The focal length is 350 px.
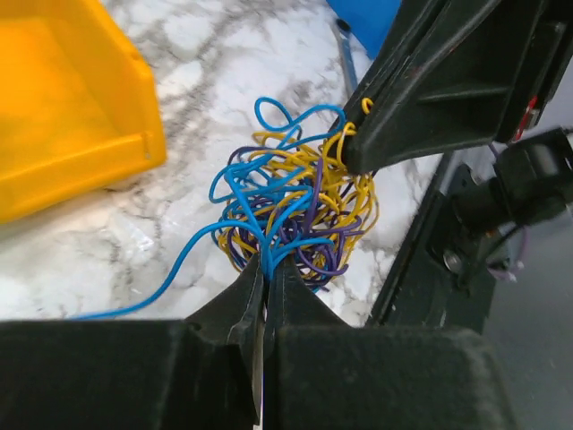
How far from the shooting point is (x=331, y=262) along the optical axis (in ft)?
0.516

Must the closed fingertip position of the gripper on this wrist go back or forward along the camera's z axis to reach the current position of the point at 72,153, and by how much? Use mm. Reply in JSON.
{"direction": "forward", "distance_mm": 71}

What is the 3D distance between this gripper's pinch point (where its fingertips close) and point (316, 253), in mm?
19

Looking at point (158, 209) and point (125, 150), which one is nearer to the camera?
point (125, 150)

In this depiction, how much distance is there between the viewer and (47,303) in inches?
8.66

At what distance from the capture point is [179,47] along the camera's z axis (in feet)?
1.174

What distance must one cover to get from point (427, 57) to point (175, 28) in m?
0.324

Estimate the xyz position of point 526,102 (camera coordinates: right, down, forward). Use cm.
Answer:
(10.4, -5.1, 15.1)

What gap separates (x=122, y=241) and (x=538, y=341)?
0.508 meters

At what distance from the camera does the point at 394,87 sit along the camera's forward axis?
13.2 cm

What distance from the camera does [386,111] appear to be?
0.132 metres

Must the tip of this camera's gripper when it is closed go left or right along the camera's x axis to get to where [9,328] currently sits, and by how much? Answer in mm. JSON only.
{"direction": "left", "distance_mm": 21}

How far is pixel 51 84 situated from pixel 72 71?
22mm

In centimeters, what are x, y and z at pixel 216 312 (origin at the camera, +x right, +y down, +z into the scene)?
(-1.7, 2.2, 8.4)

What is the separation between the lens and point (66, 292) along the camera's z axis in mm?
227

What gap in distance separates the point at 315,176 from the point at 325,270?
0.140 feet

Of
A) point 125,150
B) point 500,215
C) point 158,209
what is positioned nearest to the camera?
point 125,150

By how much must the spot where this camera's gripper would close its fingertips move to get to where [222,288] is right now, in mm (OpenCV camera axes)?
(-47, 37, 130)

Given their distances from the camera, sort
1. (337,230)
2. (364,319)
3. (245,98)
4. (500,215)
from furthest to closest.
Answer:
(500,215) → (245,98) → (364,319) → (337,230)

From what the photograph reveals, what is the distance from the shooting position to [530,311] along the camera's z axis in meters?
0.469

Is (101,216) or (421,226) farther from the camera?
(421,226)

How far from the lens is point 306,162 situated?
0.146 m

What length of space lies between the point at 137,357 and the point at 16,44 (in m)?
0.348

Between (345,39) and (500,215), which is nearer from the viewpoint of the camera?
(500,215)

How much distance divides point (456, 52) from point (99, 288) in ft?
0.812

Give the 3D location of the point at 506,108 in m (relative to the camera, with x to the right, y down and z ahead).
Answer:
(0.098, -0.050, 0.156)

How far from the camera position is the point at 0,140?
0.791ft
